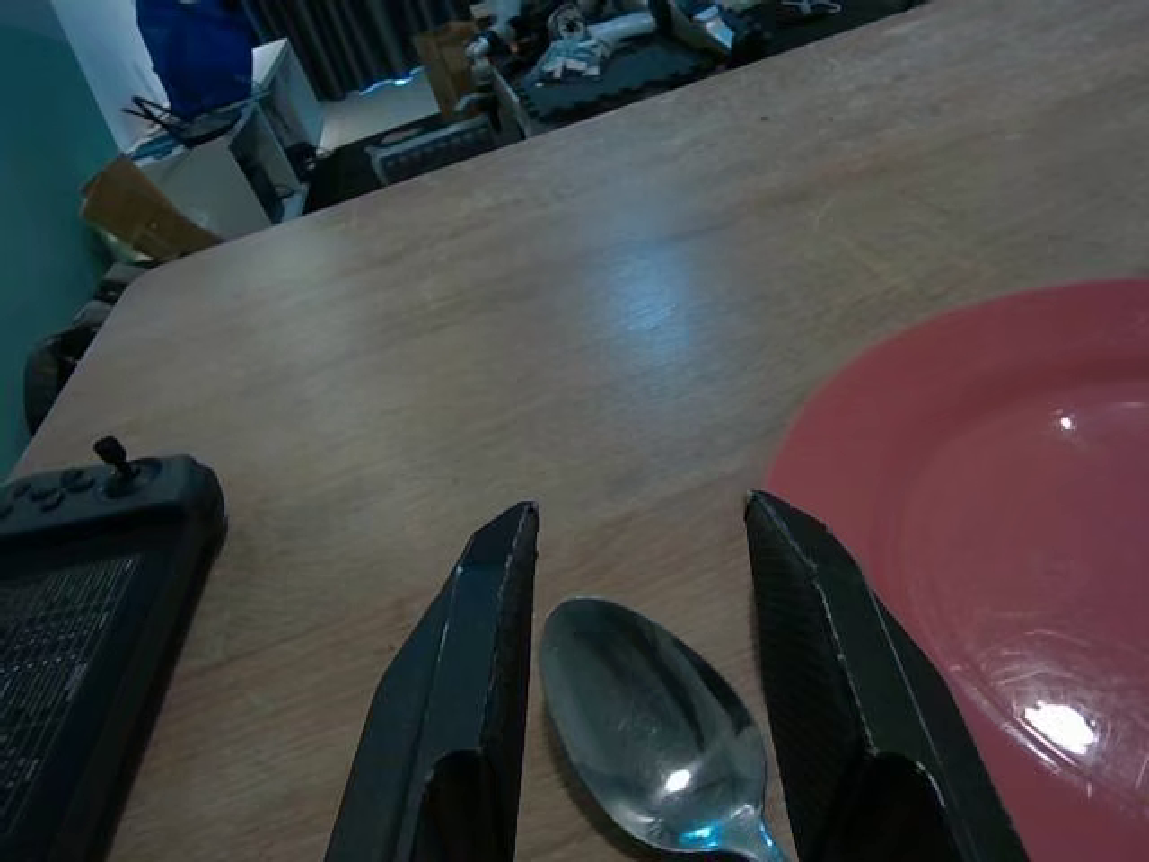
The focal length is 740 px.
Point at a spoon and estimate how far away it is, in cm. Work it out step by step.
Pixel: (656, 728)
Edges: (591, 798), (730, 687)
Size in the image = √((730 - 591)² + (798 - 687)²) = 178 px
Real size ≈ 3.8 cm
Distance = focal length × real size / size in the image = 740 × 3.8 / 178 = 15.8 cm
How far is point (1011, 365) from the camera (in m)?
0.23
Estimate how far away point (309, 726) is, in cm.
20.6
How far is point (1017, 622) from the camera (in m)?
0.17
